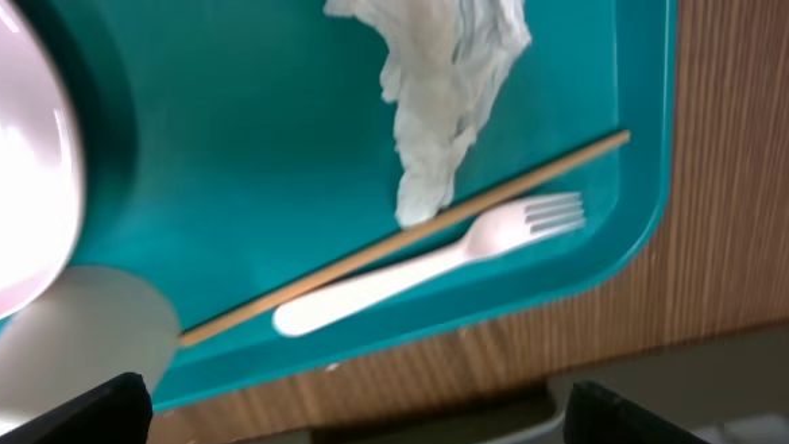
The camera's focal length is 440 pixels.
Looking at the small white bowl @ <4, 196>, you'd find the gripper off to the right in this shot.
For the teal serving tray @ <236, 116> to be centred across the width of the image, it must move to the right.
